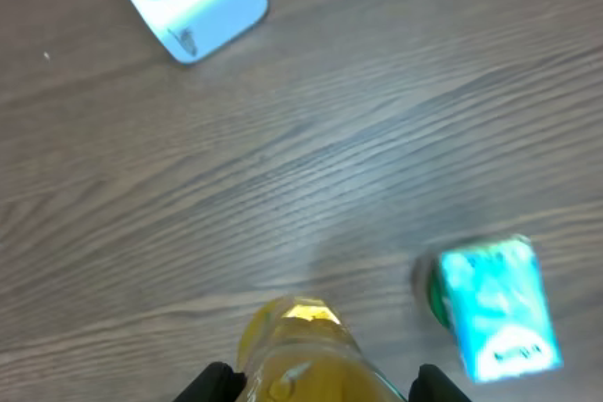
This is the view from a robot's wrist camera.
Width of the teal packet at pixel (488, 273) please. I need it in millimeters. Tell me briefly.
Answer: To fit around the teal packet at pixel (488, 273), the fingers should spread 55 mm.
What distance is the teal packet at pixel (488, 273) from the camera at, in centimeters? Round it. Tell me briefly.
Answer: The range from the camera to the teal packet at pixel (488, 273) is 25 cm.
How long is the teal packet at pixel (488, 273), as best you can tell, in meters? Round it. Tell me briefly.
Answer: The real-world length of the teal packet at pixel (488, 273) comes to approximately 0.08 m.
